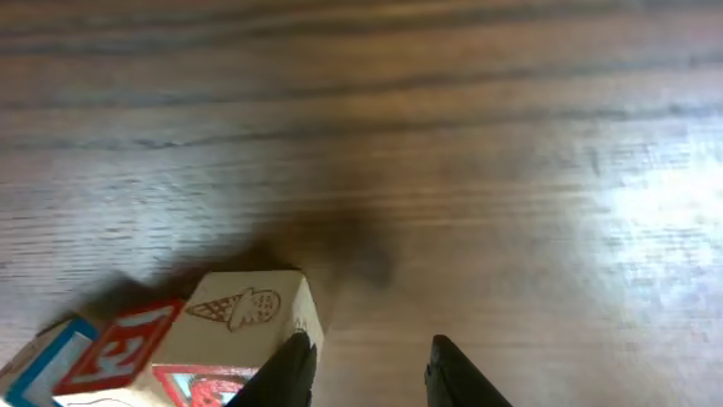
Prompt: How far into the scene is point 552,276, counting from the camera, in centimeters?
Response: 10 centimeters

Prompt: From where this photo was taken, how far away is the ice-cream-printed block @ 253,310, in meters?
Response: 0.10 meters

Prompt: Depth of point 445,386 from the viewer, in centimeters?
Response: 7 centimeters

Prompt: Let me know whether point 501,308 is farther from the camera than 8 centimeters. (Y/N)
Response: Y

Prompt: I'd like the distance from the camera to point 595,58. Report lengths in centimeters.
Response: 7 centimeters

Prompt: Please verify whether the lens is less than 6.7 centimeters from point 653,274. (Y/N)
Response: N

